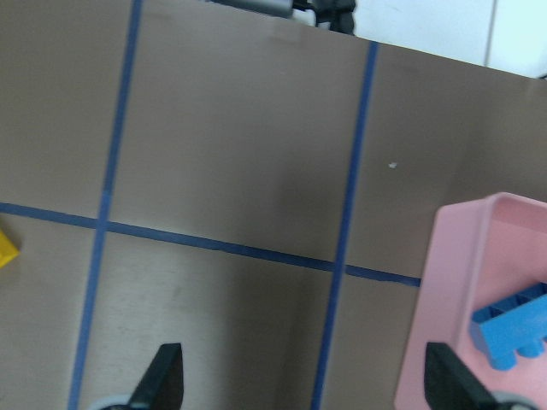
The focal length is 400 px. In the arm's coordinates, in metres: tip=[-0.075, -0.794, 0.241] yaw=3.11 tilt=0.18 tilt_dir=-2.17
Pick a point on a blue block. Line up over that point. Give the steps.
Blue block: pixel (509, 326)
Where the gripper would land: (267, 271)
Gap right in the image ≈ 0.233 m
Gap up in the image ≈ -0.057 m
Image right, in the arm's axes = (cos(yaw), sin(yaw)) = (cos(3.11), sin(3.11)) = (-1.000, 0.032)
Image up, in the arm's axes = (-sin(yaw), cos(yaw)) = (-0.032, -1.000)
Move = gap right × image right + gap up × image up = 0.233 × (-1.000, 0.032) + (-0.057) × (-0.032, -1.000) = (-0.231, 0.064) m
Target = tip + move = (-0.075, -0.794) + (-0.231, 0.064) = (-0.306, -0.730) m
Length of the move = √((-0.231)² + 0.064²) = 0.240 m
Lined up to begin with (within 0.02 m)? 0.240 ≥ 0.02, so no
